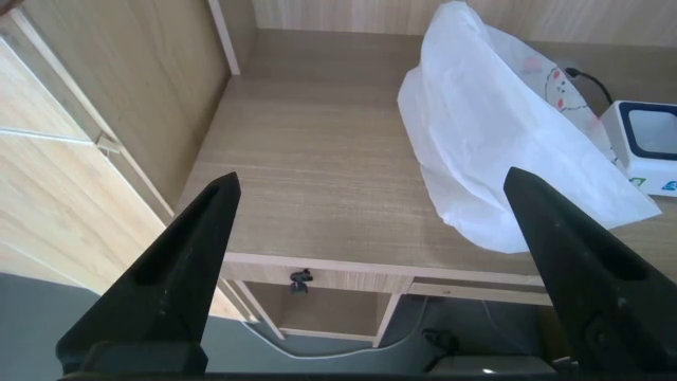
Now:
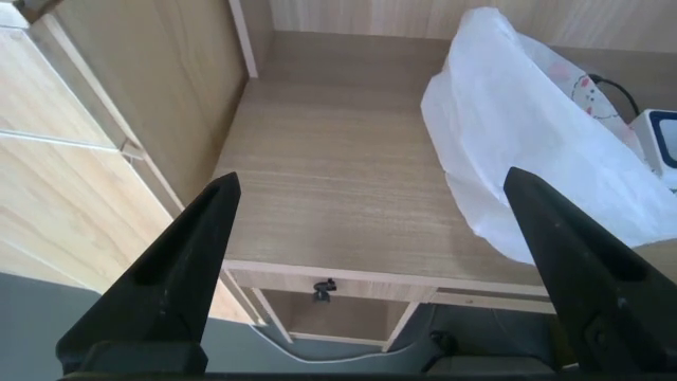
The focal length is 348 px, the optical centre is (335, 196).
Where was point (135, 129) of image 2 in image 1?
[111, 123]
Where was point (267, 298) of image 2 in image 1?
[252, 292]
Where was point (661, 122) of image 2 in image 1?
[631, 112]
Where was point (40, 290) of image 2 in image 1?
[36, 289]
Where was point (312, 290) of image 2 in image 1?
[289, 281]
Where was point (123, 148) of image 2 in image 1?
[98, 141]
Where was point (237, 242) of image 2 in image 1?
hidden
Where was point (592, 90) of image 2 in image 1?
[563, 82]
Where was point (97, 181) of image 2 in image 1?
[78, 175]
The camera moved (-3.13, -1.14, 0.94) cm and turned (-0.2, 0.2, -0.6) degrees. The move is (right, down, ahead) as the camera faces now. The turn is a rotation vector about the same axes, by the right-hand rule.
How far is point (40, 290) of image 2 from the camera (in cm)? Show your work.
Same point in image 1: (36, 289)
Lens distortion: small
Without the rotation = (36, 289) rotated by (0.2, -0.2, 0.6) degrees = (33, 285)
Disparity in x = 33 − 40 = -7 px, too small to triangulate
Estimated depth ≈ 110.3 cm
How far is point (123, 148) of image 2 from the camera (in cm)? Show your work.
Same point in image 1: (98, 141)
Lens distortion: small
Without the rotation = (98, 141) rotated by (0.2, -0.2, 0.6) degrees = (97, 137)
Disparity in x = 97 − 123 = -26 px
Pixels from centre = 97 − 335 = -238 px
Depth = (focal length × move right − pixels from centre × move ahead) ÷ disparity = (348 × (-3.13) − (-238) × 0.94) ÷ (-26) = (-1089.24 − (-223.72)) ÷ (-26) = -865.52 ÷ (-26) = 33.3 cm
